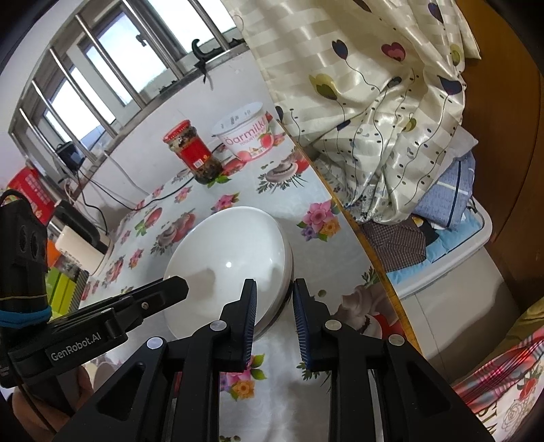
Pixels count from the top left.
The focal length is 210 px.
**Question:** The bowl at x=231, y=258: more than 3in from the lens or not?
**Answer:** yes

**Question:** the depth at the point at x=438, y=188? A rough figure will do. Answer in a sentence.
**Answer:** From the lens, the point at x=438, y=188 is about 15in away.

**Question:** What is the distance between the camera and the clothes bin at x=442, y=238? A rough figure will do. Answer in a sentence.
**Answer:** Along the camera's viewing axis, the clothes bin at x=442, y=238 is 16in out.

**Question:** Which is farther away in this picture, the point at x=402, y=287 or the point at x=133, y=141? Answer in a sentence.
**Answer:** Of the point at x=402, y=287 and the point at x=133, y=141, the one farther from the camera is the point at x=133, y=141.

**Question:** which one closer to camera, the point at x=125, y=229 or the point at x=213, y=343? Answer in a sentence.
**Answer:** Looking at the point at x=125, y=229 and the point at x=213, y=343, the camera sits closer to the point at x=213, y=343.

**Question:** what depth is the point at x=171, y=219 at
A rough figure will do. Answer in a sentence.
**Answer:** The point at x=171, y=219 is at a depth of 16in.

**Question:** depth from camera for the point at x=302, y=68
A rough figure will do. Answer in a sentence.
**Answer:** In camera coordinates, the point at x=302, y=68 has a depth of 13in.

